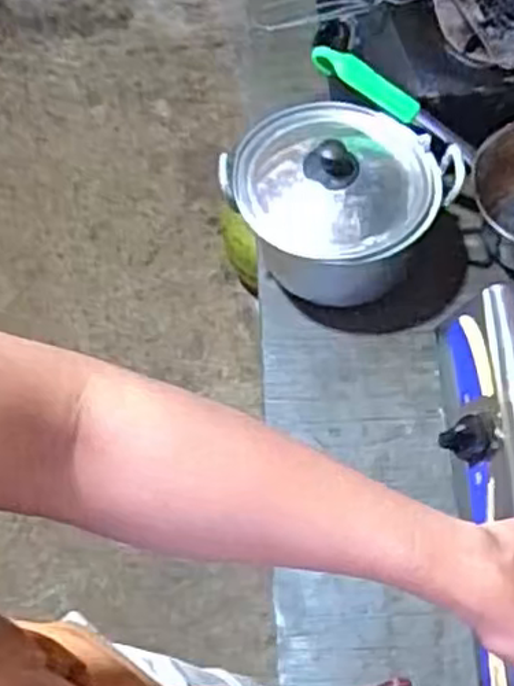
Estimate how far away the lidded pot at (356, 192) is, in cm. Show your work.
Edges: (219, 180), (465, 180)
True span ~ 25.6 cm
Apparent span = 465 - 219 = 246 px
Focal length ~ 830 px
Distance from the camera = focal length * true span / apparent span = 830 * 25.6 / 246 = 86.4 cm
